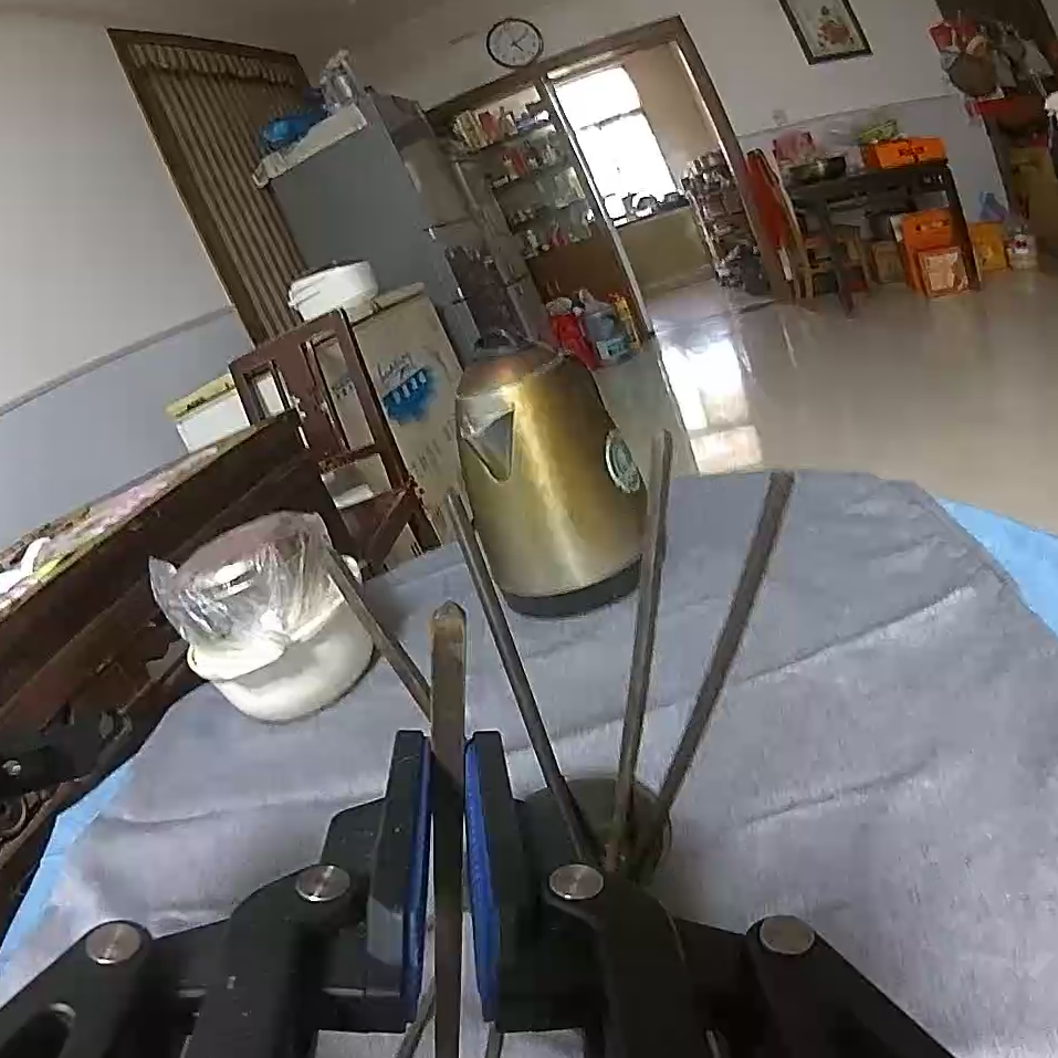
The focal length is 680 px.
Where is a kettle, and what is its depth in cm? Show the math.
Location: (553, 485)
Opposite edges: (518, 348), (586, 609)
Apparent span = sqrt((586 - 518)^2 + (609 - 348)^2) = 270 px
Real span ≈ 21.5 cm
Depth = focal length * real span / apparent span = 680 * 21.5 / 270 = 54.1 cm
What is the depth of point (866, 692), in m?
0.34
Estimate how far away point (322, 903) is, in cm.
7.4
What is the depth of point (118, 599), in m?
0.70
